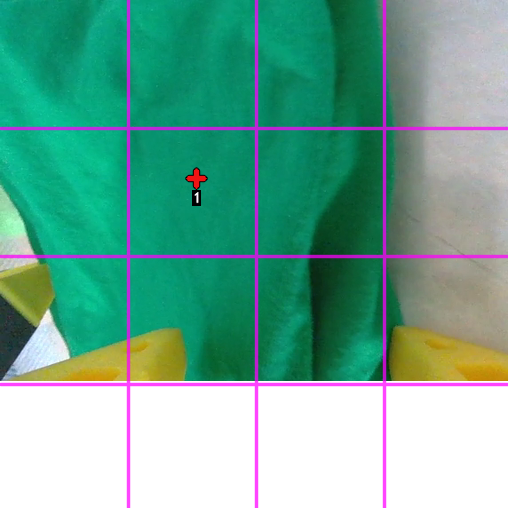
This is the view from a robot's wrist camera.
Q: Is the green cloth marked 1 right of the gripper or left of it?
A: My answer: left.
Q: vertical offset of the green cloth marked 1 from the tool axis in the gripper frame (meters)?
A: Shift 0.030 m up to line up.
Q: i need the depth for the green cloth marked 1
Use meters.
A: Maybe 0.123 m.
